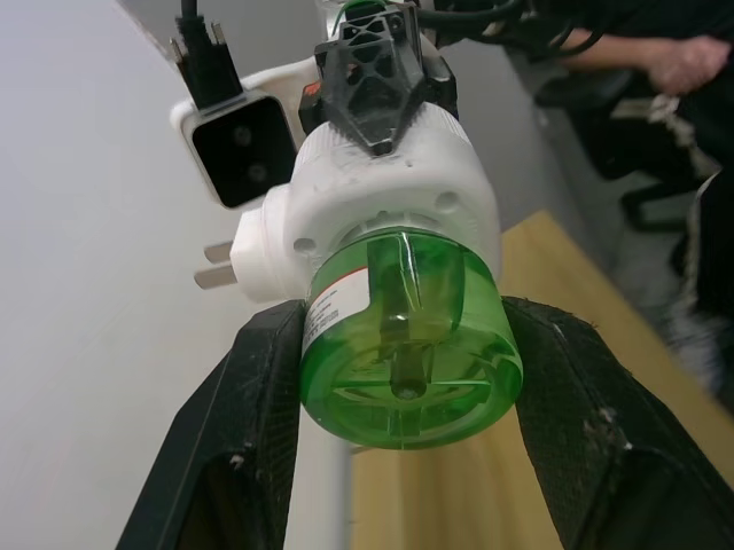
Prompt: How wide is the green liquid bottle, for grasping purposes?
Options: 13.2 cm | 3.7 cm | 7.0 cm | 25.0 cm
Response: 3.7 cm

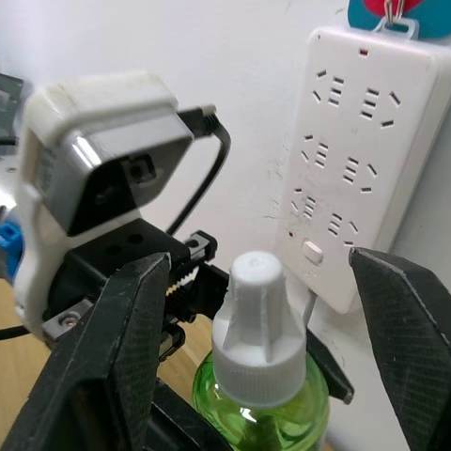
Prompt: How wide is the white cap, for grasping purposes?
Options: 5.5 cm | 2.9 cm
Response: 2.9 cm

